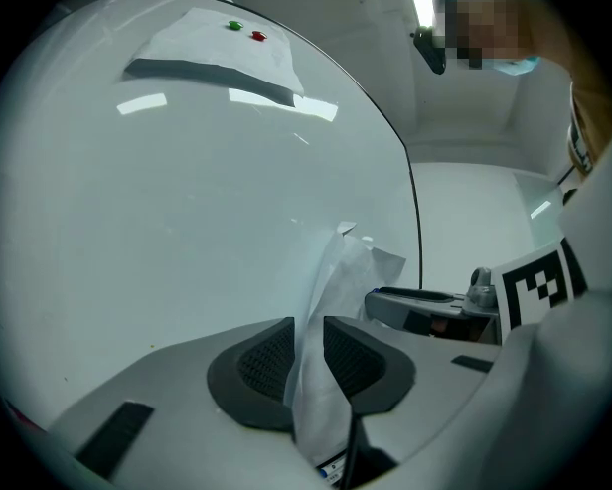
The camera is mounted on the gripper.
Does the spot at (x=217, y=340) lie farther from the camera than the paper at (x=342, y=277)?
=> Nope.
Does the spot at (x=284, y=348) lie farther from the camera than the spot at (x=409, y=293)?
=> Nope.
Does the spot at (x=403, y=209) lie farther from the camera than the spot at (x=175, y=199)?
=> Yep.
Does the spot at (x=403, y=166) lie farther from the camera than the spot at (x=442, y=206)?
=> Nope.
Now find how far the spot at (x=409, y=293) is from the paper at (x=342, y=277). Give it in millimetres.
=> 101
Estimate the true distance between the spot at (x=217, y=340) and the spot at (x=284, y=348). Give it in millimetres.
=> 47
